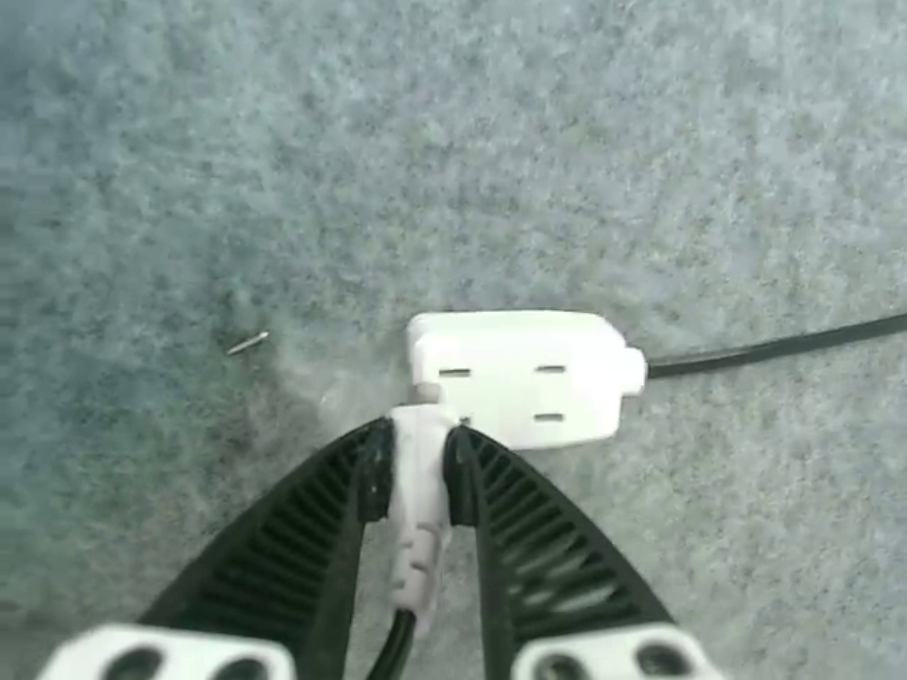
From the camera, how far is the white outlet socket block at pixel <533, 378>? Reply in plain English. 14.9 cm.
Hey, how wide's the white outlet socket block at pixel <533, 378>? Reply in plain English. Maybe 3.3 cm.
